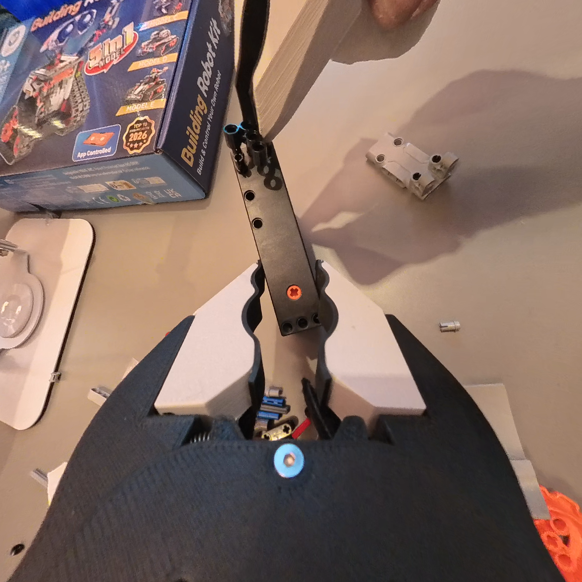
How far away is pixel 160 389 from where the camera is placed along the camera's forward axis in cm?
6.7

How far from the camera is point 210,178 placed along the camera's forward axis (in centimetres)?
23.0

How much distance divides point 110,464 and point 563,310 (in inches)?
8.27

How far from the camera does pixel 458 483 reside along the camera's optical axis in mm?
49

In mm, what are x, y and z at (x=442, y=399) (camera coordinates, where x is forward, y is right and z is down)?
(64, 40, 29)

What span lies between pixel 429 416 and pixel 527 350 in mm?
126

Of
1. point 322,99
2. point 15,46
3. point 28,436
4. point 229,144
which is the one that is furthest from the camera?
point 15,46

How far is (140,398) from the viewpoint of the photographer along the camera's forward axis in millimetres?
65

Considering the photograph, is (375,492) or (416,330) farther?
(416,330)

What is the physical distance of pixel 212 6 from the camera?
214 millimetres

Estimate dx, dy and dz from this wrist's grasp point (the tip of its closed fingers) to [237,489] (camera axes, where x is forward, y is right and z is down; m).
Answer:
(-0.106, -0.010, 0.052)

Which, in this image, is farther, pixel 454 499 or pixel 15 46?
pixel 15 46

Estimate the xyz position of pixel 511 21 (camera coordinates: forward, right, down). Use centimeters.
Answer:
(17.5, 15.8, -19.3)

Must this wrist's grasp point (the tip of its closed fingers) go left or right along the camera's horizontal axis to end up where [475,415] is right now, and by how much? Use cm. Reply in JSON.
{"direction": "right", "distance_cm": 4.6}

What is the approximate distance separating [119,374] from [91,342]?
0.171 ft

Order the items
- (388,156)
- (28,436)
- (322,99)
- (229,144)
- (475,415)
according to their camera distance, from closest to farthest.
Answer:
(475,415) < (229,144) < (388,156) < (322,99) < (28,436)

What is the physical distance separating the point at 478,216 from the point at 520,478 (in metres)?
0.146

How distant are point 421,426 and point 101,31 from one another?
39.0 cm

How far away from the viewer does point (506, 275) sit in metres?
0.148

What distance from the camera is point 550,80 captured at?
0.160 metres

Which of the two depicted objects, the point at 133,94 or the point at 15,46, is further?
the point at 15,46

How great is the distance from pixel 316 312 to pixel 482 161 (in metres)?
0.157

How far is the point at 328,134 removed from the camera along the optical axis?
20.5 cm

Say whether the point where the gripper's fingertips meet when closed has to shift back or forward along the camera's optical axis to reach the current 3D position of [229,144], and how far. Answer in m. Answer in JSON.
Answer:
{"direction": "back", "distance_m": 0.028}

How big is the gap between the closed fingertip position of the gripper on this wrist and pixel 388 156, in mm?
112

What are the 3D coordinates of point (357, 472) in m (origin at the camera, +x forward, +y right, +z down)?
(0.047, 0.013, 0.035)

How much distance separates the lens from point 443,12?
0.632 feet
